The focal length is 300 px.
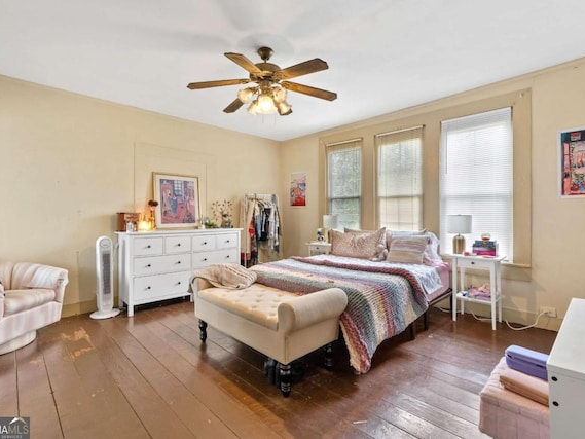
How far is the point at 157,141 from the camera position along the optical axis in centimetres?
420

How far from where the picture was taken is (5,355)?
98.9 inches

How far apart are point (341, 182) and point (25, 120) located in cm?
407

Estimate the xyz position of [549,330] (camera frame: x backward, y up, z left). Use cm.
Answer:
(-297, -111, -257)

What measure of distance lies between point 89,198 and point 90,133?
0.80 m

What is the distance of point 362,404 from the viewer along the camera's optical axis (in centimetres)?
186

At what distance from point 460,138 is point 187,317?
390 centimetres

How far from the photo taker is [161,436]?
1.59 m

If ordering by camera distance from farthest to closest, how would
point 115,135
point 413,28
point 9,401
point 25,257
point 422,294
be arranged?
point 115,135, point 25,257, point 422,294, point 413,28, point 9,401

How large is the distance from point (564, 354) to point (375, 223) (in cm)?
356

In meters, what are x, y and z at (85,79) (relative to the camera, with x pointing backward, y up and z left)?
(-3.15, 1.48, 2.18)

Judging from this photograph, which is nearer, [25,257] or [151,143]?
[25,257]

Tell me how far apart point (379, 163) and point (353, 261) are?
64.8 inches

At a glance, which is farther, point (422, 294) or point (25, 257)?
point (25, 257)

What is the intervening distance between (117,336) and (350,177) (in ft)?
12.1

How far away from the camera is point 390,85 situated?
333cm

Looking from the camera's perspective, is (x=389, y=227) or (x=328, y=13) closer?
(x=328, y=13)

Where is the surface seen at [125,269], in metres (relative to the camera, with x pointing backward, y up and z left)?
(-3.63, -0.61, 2.03)

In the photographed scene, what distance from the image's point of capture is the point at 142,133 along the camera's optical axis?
4.06 m

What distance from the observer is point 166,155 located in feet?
14.0

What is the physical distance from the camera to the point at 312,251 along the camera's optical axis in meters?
4.77

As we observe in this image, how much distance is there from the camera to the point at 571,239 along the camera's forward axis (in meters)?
2.88

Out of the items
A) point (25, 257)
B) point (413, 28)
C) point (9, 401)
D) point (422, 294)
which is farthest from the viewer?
point (25, 257)
